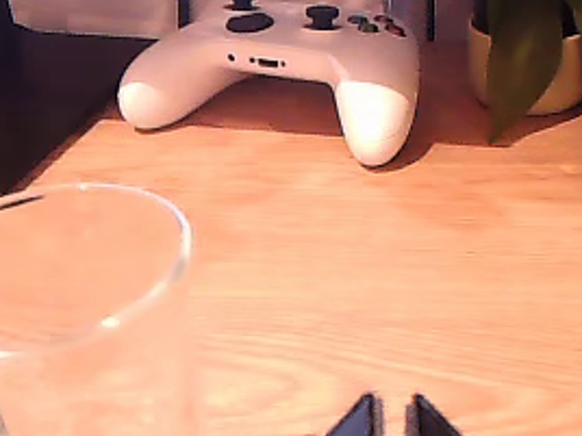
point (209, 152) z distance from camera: 0.50 m.
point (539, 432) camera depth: 0.32 m.
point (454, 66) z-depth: 0.57 m.
